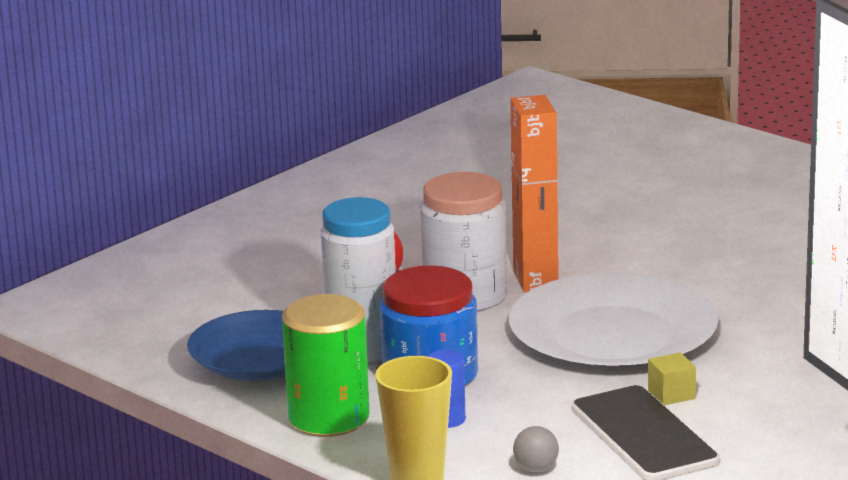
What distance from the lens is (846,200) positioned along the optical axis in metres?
1.978

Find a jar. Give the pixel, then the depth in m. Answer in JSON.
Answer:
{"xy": [429, 315], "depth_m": 2.238}

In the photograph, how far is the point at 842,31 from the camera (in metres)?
1.933

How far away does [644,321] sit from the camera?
2.390 m

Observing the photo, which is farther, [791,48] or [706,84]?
[791,48]

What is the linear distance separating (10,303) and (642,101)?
84.3 centimetres

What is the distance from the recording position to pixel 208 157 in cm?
275.0

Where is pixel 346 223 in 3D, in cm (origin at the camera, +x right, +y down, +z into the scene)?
(-7.1, -1.5, 227.2)

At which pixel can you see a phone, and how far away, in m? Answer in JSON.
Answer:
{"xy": [645, 433], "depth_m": 2.179}

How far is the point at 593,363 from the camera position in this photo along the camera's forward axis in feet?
7.477

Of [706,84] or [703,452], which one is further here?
[706,84]

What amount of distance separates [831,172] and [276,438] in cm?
56.0

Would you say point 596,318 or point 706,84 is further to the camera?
point 706,84

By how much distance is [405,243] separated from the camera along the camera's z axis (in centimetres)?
258.2

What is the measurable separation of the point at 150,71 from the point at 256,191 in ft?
0.596

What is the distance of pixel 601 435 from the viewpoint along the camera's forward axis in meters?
2.186

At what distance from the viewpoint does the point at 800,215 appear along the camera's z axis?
261.5 cm

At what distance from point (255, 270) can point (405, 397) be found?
19.75 inches

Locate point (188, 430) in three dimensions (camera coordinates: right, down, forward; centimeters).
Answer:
(-21.6, 17.5, 226.1)
